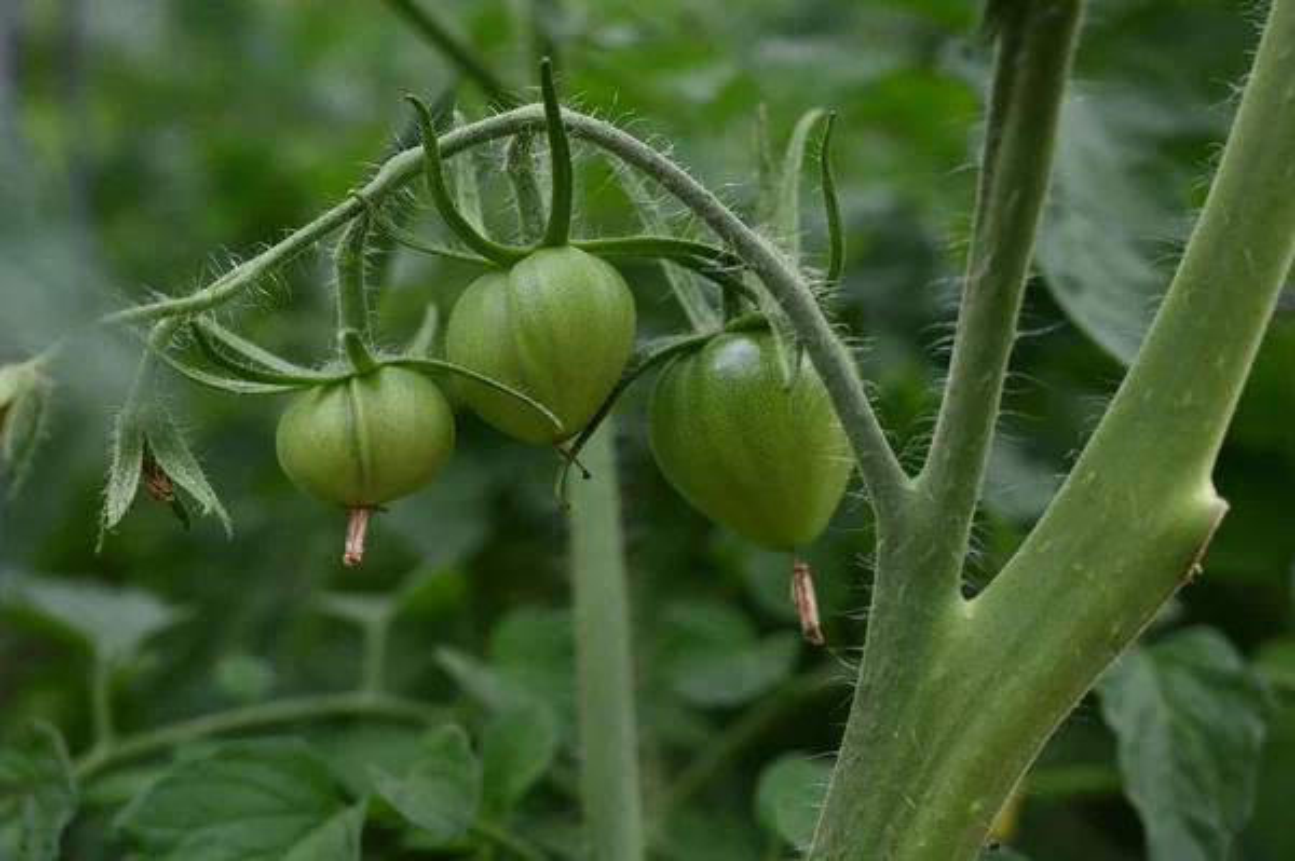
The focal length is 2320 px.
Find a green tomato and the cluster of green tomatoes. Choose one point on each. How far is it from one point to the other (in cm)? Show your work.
Green tomato: at (750, 441), depth ≈ 33.4 cm
Cluster of green tomatoes: at (555, 378), depth ≈ 32.3 cm
Gap in the image plane ≈ 2.9 cm
Depth gap = 33.4 - 32.3 = 1.1 cm
Straight-line distance = sqrt(gap in the image plane^2 + depth gap^2) = sqrt(2.9^2 + 1.1^2) = 3.1 cm
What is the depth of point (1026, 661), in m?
0.31
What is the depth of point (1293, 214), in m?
0.31
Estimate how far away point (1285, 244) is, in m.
0.31
